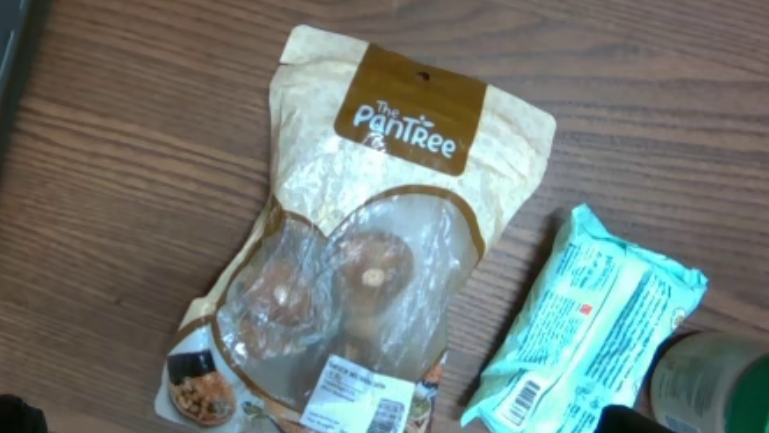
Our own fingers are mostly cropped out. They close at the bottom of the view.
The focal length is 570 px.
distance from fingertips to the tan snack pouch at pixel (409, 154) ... 20.9 cm
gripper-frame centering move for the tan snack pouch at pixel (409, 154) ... 4.9 cm to the right and 2.0 cm down
